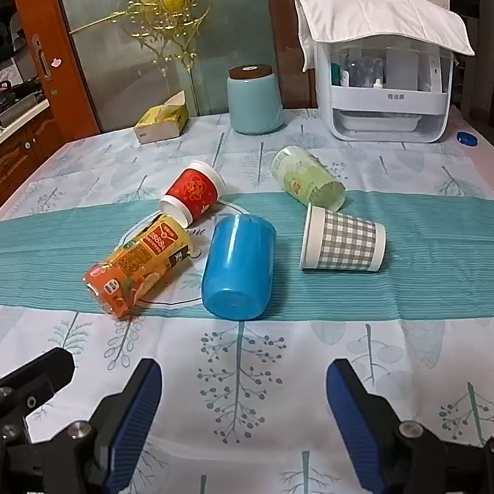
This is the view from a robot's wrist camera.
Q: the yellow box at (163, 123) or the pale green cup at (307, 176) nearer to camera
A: the pale green cup
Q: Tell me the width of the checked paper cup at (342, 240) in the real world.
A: 5.9 centimeters
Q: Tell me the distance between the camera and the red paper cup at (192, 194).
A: 41.9 centimeters
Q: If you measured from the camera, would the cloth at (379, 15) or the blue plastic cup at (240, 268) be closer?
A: the blue plastic cup
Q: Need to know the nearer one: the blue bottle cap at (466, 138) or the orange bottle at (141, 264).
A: the orange bottle
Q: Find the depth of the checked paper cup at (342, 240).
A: 31.8 centimeters
